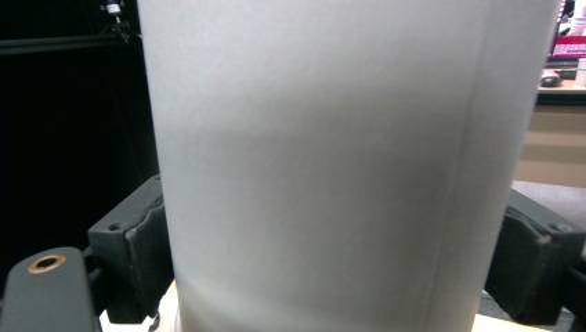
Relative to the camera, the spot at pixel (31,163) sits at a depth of 997 mm.
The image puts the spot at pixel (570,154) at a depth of 1258 mm.
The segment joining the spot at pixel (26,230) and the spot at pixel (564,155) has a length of 2089 mm.
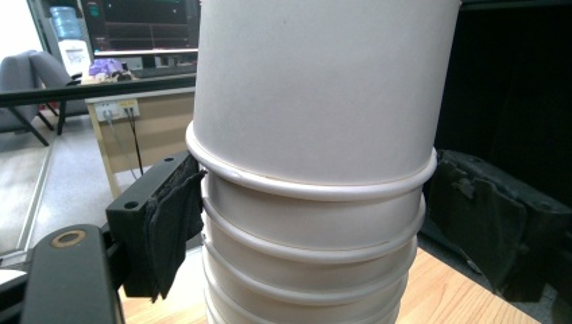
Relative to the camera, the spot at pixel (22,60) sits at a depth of 2440 mm.
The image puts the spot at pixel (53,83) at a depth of 2628 mm.
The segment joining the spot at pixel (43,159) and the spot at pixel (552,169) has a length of 3140 mm.
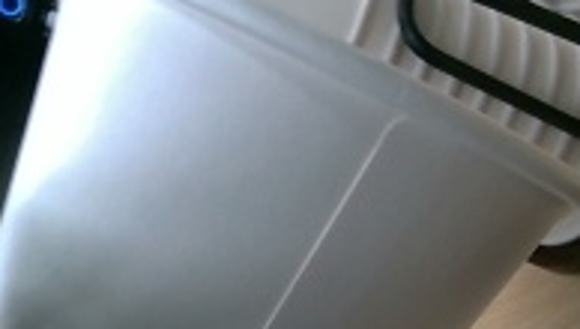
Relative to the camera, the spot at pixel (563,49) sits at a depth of 264 mm.
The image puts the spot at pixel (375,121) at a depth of 71 mm.
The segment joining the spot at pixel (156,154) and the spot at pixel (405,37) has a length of 178 mm.
